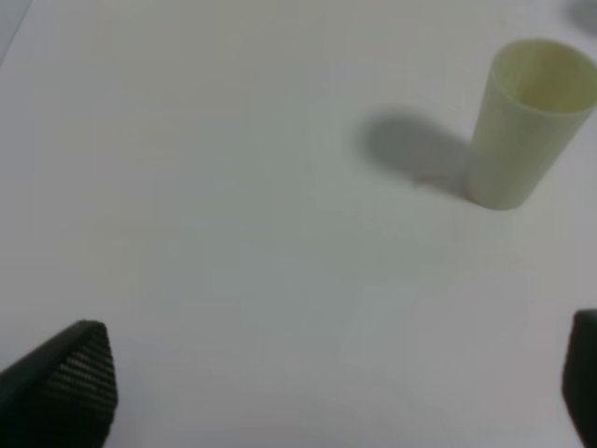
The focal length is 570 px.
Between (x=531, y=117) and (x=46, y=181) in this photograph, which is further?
(x=46, y=181)

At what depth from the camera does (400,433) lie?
308mm

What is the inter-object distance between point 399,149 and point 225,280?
0.176 m

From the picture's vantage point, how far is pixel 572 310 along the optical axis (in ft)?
1.168

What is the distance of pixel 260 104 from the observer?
18.87 inches

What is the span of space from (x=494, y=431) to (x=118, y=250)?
10.07 inches

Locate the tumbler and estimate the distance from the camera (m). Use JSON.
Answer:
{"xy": [527, 122], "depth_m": 0.332}

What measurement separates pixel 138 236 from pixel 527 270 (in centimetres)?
26.1

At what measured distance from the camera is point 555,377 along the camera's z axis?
1.079ft

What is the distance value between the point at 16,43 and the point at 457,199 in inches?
16.56

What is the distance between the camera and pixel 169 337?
0.342 m

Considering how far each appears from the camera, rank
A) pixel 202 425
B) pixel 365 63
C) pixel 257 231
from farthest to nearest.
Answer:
pixel 365 63 → pixel 257 231 → pixel 202 425

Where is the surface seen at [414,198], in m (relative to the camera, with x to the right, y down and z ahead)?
(0.085, -0.016, 0.415)

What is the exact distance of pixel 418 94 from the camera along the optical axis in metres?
0.488

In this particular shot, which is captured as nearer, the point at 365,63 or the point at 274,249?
the point at 274,249

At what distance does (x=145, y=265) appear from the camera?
0.375 meters

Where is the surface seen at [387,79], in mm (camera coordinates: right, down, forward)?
(79, -124, 500)

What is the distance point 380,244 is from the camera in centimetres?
38.8
